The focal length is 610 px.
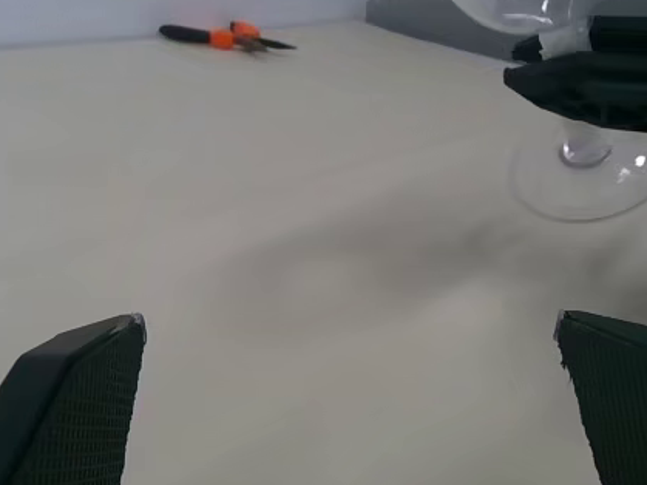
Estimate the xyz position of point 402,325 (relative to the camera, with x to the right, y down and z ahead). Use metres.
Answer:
(0.033, 0.035, 0.254)

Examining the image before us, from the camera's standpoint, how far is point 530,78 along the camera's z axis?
23.8 centimetres

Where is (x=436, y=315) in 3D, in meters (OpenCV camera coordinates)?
(0.048, 0.032, 0.263)

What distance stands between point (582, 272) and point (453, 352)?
0.362 feet

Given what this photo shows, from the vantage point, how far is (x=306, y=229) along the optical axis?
0.32m

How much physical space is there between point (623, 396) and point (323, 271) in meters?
0.20

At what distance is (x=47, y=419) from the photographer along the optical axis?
6.4 cm

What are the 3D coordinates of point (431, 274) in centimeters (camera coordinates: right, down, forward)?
(5.1, 1.5, 29.3)

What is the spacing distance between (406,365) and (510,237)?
0.14 metres

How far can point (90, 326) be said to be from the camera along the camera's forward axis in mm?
91

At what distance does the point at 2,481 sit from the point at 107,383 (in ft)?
0.09

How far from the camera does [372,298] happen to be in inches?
10.58

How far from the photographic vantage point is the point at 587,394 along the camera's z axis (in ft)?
0.31

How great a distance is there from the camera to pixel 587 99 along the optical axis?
228 millimetres

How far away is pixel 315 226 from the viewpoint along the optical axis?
1.052ft

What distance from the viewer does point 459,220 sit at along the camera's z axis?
0.35m
